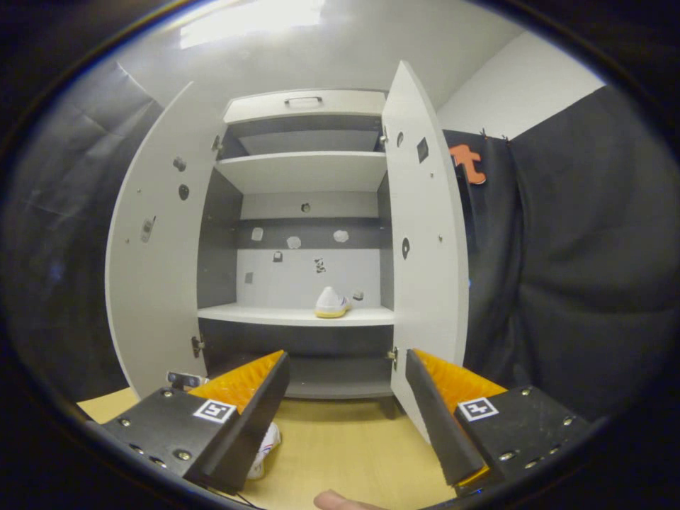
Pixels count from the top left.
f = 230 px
Question: How far back from the lens is the spot at pixel x=523, y=338? Roughly is fine.
Answer: 81 cm.

Question: Figure out whether the spot at pixel x=266, y=248 or the spot at pixel x=477, y=152 is nearer the camera.
Answer: The spot at pixel x=266, y=248.

Question: I'd like the distance from the camera to the spot at pixel x=422, y=398. Roughly is fine.
Answer: 10 cm.

Question: which is nearer, the spot at pixel x=466, y=121 or the spot at pixel x=443, y=355
Answer: The spot at pixel x=443, y=355.

